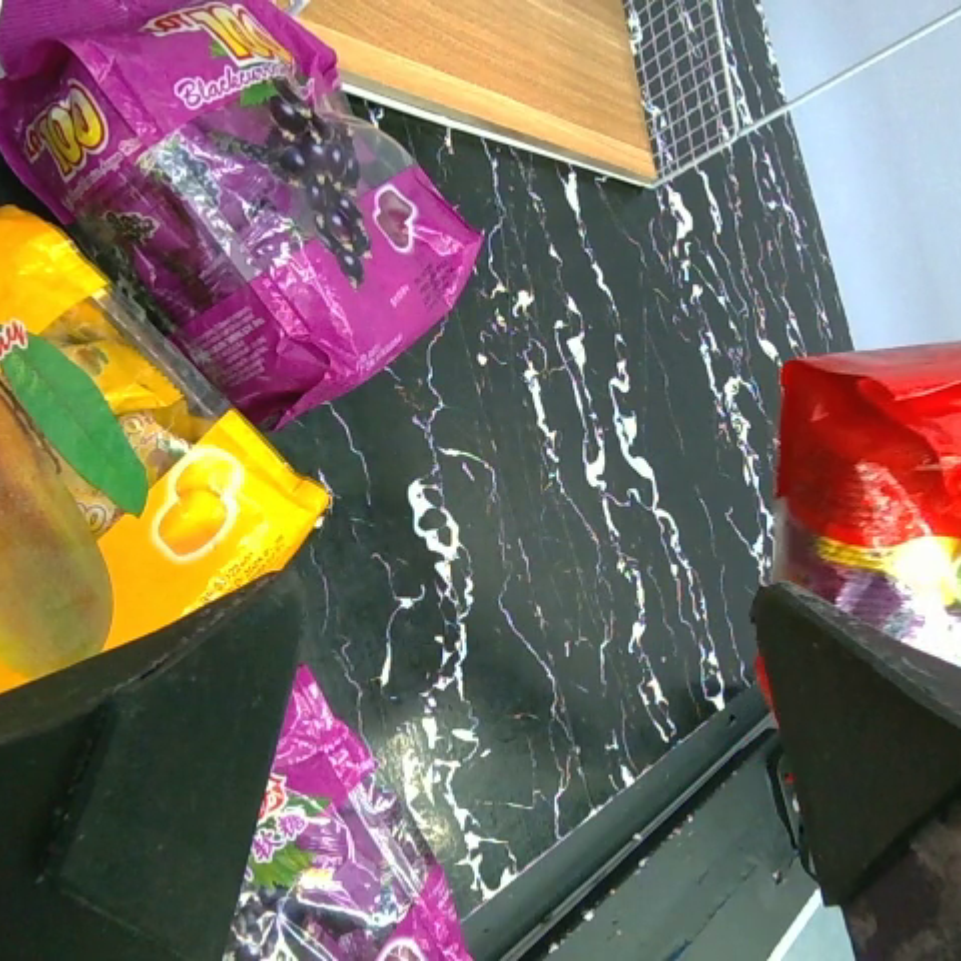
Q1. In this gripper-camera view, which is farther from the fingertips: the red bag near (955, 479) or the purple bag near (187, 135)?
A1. the purple bag

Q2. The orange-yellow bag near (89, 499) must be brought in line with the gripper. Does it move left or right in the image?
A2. right

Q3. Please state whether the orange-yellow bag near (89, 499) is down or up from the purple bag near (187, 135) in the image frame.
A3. down

